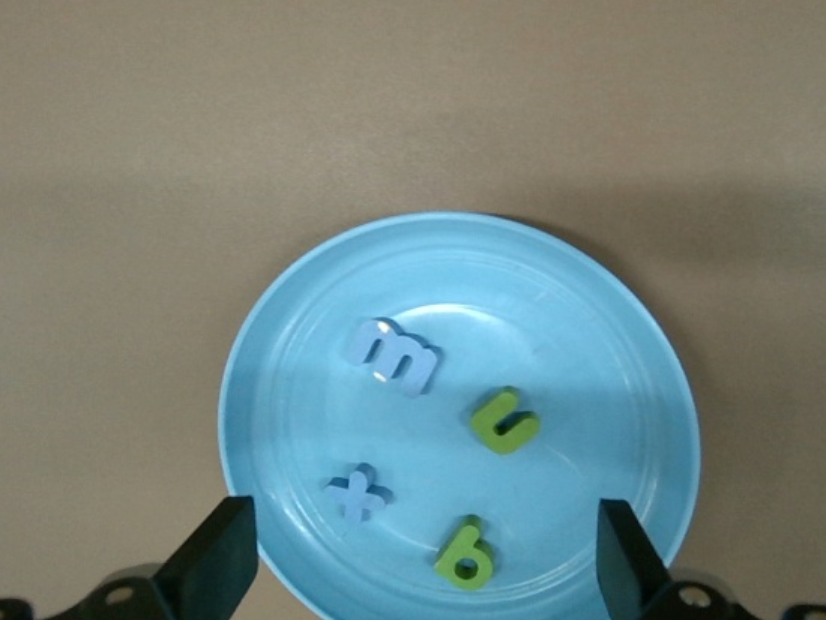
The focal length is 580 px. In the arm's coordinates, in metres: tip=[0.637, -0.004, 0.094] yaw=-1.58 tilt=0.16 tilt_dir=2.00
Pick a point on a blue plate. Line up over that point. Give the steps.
Blue plate: pixel (624, 322)
Spot straight below the gripper: (468, 426)
Gap right in the image ≈ 0.063 m
Gap up in the image ≈ 0.047 m
Image right, in the arm's axes = (cos(yaw), sin(yaw)) = (cos(-1.58), sin(-1.58)) = (-0.009, -1.000)
Image up, in the arm's axes = (-sin(yaw), cos(yaw)) = (1.000, -0.009)
Move = gap right × image right + gap up × image up = 0.063 × (-0.009, -1.000) + 0.047 × (1.000, -0.009) = (0.046, -0.063) m
New position = tip + move = (0.637, -0.004) + (0.046, -0.063) = (0.683, -0.067) m
Length of the move = √(0.046² + (-0.063)²) = 0.078 m
Lined up before the move (within 0.02 m)? 0.078 ≥ 0.02, so no
